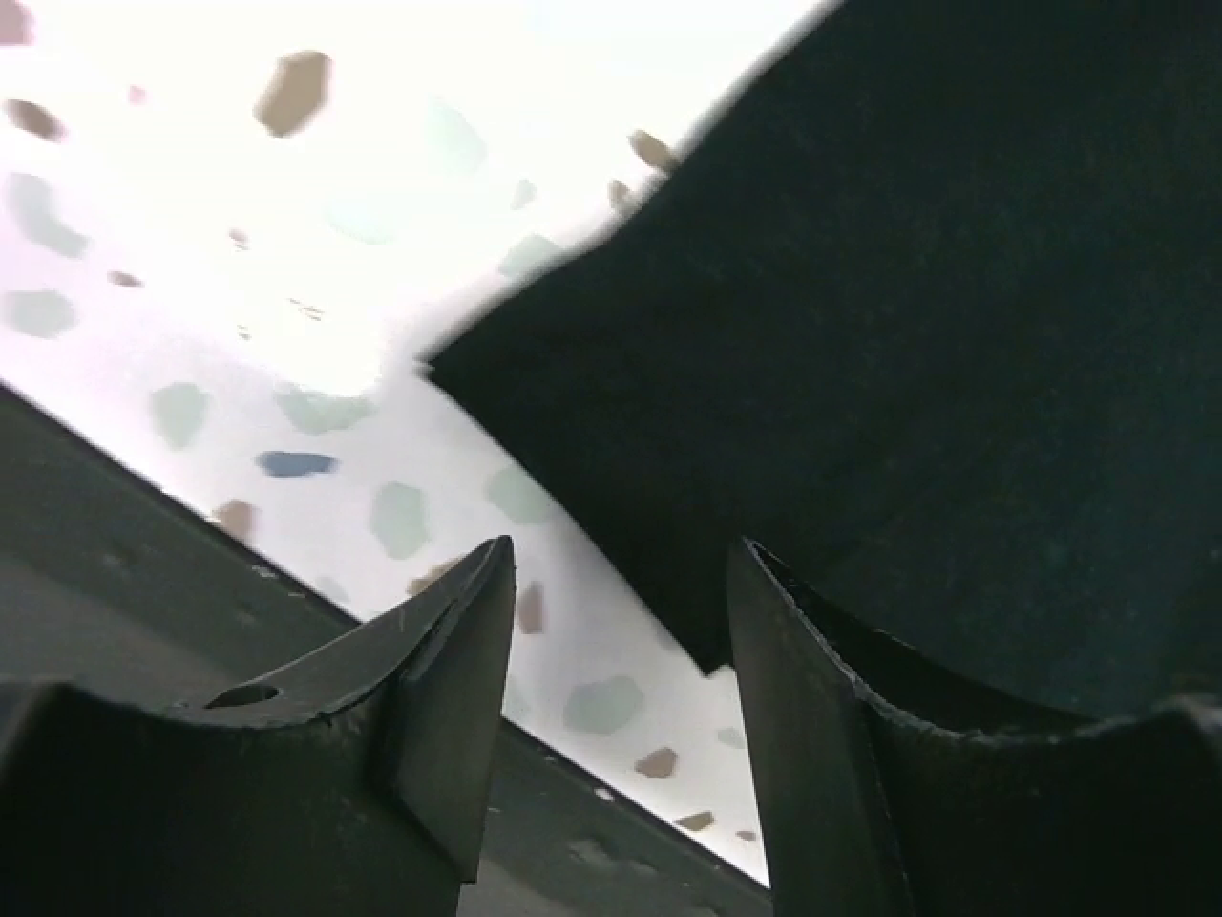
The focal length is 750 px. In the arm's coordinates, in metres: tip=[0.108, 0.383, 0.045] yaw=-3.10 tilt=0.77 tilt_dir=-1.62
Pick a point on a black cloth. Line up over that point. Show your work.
Black cloth: pixel (902, 342)
Going straight down, the gripper lands at: (609, 529)
Gap right in the picture ≈ 0.069 m
Gap up in the picture ≈ 0.045 m
Picture right, in the arm's axes = (cos(yaw), sin(yaw)) = (cos(-3.10), sin(-3.10)) = (-0.999, -0.042)
Picture up, in the arm's axes = (-sin(yaw), cos(yaw)) = (0.042, -0.999)
Move = gap right × picture right + gap up × picture up = 0.069 × (-0.999, -0.042) + 0.045 × (0.042, -0.999) = (-0.067, -0.048) m
New position = tip + move = (0.108, 0.383) + (-0.067, -0.048) = (0.041, 0.335) m
Distance to move = √((-0.067)² + (-0.048)²) = 0.082 m
Lined up before moving (within 0.02 m)? 0.082 ≥ 0.02, so no
